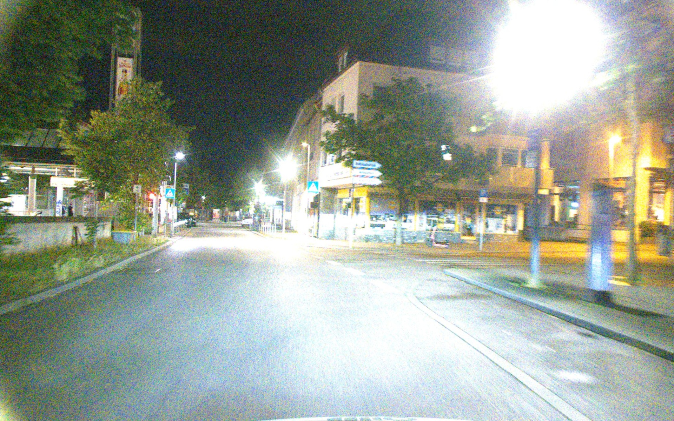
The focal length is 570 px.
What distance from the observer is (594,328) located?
7552mm

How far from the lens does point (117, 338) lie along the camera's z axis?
261 inches

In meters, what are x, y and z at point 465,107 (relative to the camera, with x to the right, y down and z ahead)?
(7.25, -5.57, 33.43)

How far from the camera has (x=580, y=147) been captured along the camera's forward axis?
39.6 metres

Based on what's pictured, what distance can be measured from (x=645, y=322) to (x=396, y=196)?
24.0 metres

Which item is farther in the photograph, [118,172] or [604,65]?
[118,172]

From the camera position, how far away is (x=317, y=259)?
1867 centimetres

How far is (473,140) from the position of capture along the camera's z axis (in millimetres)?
33537

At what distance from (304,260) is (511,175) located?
61.4 ft

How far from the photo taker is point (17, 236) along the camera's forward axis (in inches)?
413

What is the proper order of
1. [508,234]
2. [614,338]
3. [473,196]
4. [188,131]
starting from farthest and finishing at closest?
[508,234] → [473,196] → [188,131] → [614,338]

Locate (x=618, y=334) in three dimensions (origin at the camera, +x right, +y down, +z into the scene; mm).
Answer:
(3441, 1512, 7068)

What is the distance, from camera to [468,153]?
27.4m

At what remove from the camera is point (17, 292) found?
891cm

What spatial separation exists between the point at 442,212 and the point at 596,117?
1982cm

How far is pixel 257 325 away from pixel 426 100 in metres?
23.6

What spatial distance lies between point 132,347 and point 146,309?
7.62 ft

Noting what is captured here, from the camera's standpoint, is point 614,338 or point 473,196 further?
point 473,196

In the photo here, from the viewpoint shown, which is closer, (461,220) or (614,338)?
(614,338)

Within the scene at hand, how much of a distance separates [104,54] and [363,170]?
16673 millimetres

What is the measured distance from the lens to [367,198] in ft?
108

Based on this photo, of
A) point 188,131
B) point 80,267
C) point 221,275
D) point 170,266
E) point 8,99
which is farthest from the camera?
point 188,131

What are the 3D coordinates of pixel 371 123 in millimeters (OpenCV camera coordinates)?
(1585, -4292, 30597)
